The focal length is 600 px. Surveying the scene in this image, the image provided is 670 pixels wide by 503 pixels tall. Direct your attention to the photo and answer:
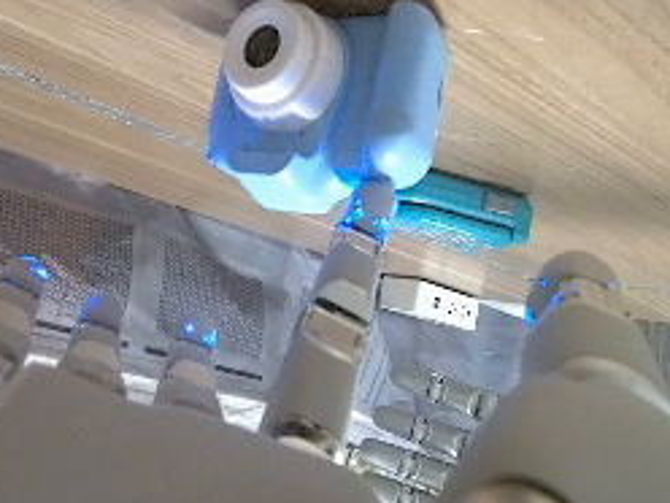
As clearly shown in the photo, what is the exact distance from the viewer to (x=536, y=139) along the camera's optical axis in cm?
28.1

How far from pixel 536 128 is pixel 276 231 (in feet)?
1.48

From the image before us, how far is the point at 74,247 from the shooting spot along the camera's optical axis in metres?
0.56

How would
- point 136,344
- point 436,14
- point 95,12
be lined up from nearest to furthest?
1. point 436,14
2. point 95,12
3. point 136,344

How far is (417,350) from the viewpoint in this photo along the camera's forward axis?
37.53 inches

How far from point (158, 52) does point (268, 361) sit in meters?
0.53

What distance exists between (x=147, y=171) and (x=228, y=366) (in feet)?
0.87

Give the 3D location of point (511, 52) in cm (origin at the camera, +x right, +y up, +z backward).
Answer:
(5.7, 6.1, -21.1)

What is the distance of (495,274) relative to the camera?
0.68 meters

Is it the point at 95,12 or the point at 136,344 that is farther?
the point at 136,344

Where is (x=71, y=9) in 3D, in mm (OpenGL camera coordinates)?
(-107, 90, -232)

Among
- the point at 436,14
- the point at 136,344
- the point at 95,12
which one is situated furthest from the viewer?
the point at 136,344

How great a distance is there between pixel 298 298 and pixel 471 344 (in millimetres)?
354

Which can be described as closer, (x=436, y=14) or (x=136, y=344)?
(x=436, y=14)

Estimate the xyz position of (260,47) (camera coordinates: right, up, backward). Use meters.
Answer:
(-0.024, 0.058, -0.185)

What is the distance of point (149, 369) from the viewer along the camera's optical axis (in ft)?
1.98

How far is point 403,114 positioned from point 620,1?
0.06 m

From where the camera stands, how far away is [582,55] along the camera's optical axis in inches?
8.11

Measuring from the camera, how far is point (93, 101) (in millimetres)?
343

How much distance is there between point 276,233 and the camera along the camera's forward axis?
714mm

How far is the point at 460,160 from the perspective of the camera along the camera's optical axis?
1.082 feet

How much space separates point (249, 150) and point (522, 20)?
0.09 metres
